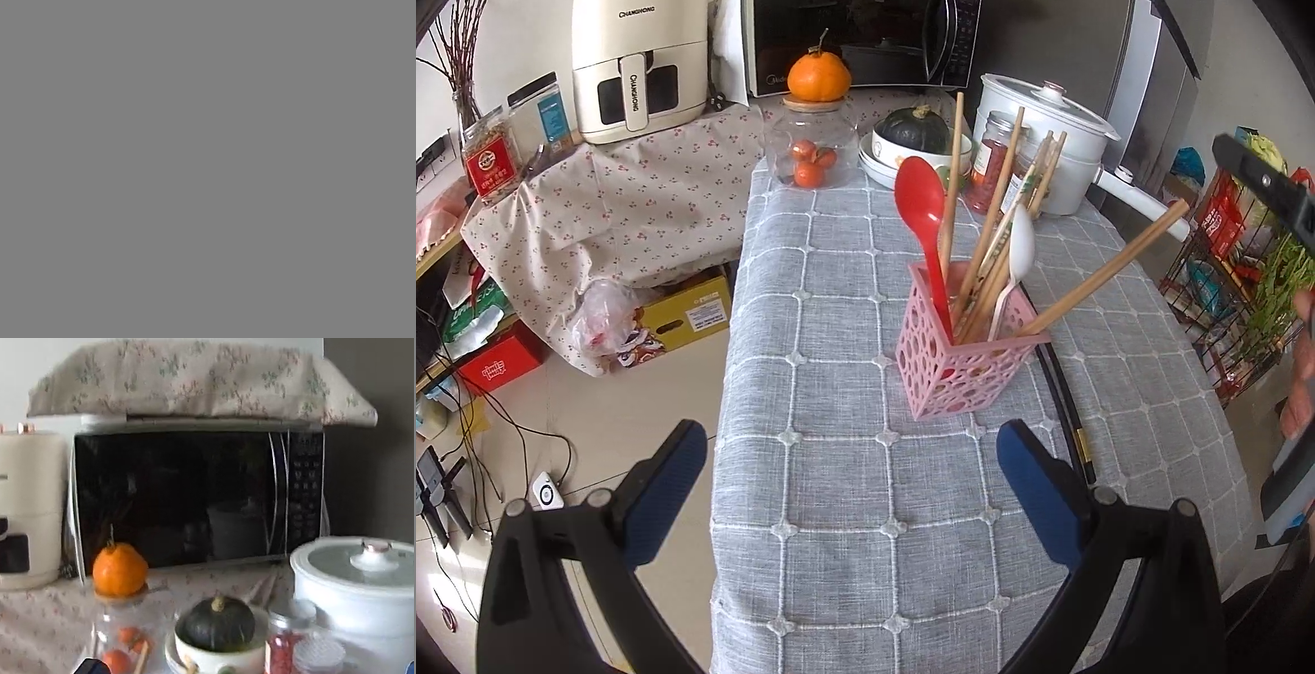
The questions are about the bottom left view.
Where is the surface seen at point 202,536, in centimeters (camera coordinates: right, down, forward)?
(-0.9, 5.2, 65.1)

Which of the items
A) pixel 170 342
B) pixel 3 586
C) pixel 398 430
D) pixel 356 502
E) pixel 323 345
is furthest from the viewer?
pixel 323 345

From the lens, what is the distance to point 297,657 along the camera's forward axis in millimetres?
365

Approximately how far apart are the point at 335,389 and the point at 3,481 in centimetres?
60.4

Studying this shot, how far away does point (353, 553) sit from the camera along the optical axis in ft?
1.69

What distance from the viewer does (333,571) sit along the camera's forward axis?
1.480 feet

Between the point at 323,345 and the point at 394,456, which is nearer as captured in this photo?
the point at 394,456

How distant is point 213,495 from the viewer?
2.105ft

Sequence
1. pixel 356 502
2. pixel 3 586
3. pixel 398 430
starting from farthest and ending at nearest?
pixel 356 502
pixel 398 430
pixel 3 586

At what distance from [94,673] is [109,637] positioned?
1.524 feet

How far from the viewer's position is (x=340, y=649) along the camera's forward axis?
368 millimetres

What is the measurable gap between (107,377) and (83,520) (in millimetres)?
226

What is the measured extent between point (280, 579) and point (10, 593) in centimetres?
52.8

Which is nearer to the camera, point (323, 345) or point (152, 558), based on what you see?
point (152, 558)

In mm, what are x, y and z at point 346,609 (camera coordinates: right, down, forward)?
(158, 116, 394)

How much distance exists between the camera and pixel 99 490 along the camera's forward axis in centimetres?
58.8

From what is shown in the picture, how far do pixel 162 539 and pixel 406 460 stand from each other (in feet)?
1.65

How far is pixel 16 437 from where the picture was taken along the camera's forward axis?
59.8 centimetres

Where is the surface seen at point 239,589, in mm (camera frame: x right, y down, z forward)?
(61, 160, 711)

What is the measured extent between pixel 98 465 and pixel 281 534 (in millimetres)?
346

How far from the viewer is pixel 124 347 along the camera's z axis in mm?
549

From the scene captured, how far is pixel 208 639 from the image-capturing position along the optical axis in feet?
1.57

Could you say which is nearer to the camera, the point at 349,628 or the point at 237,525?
the point at 349,628
